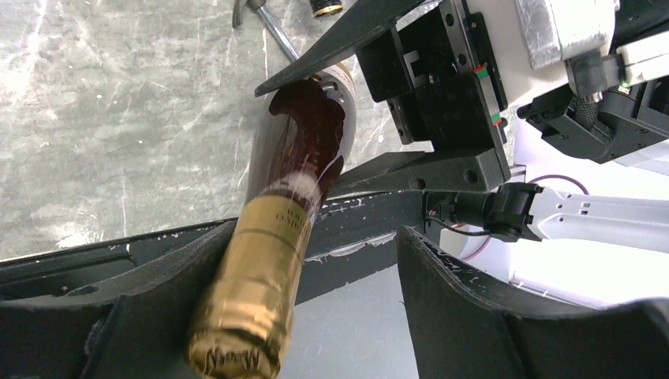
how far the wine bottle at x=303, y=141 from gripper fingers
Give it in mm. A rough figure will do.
50 millimetres
